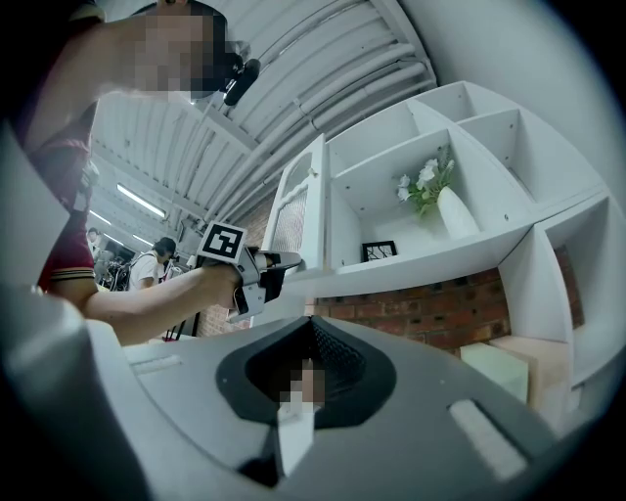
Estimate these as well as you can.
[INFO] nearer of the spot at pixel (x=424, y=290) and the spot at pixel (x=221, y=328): The spot at pixel (x=424, y=290).
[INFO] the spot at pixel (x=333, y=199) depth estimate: 0.436 meters.
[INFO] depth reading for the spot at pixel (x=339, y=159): 0.644 meters.
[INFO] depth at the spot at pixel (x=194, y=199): 2.292 meters.
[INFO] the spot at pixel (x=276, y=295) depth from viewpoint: 0.290 meters.
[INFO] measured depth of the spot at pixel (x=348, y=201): 0.535 meters.
